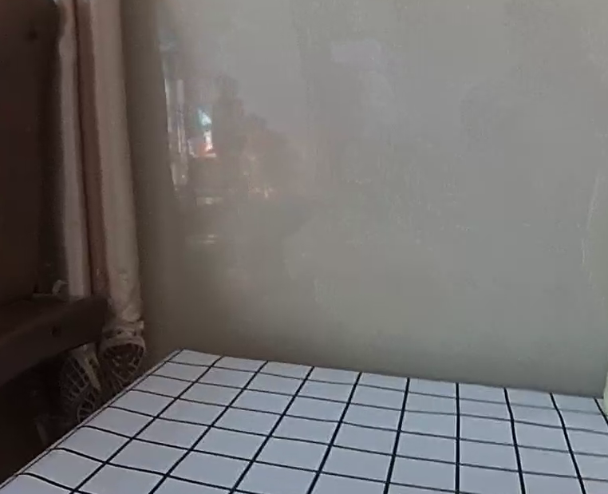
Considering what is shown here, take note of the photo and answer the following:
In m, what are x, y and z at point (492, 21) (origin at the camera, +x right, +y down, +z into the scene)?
(0.194, -0.229, 0.549)

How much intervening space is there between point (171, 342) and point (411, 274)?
0.283 metres

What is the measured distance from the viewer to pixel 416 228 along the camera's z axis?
595 millimetres

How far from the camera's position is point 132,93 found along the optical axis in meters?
0.642

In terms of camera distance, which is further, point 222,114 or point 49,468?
point 222,114

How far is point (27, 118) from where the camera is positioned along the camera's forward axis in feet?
1.793

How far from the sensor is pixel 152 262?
0.665 metres

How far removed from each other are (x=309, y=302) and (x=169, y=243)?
0.170 m

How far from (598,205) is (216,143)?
398 millimetres

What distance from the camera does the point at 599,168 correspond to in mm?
542

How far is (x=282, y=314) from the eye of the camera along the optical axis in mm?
638

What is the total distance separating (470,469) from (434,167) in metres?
0.298

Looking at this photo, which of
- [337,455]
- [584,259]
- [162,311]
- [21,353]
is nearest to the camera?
[337,455]

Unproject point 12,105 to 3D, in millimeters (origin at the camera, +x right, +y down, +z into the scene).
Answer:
(-272, -147, 521)

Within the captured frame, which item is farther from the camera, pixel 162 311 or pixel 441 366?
pixel 162 311

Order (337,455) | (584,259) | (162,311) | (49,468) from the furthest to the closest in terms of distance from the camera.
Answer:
1. (162,311)
2. (584,259)
3. (337,455)
4. (49,468)

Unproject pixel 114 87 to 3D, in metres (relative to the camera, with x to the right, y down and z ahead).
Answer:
(-0.194, -0.177, 0.606)

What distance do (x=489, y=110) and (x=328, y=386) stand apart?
0.312 m

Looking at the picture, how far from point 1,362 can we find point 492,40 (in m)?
0.538

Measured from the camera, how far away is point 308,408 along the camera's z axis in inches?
19.48

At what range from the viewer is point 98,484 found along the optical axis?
357 millimetres

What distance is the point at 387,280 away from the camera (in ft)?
1.994

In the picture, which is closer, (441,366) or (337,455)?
(337,455)
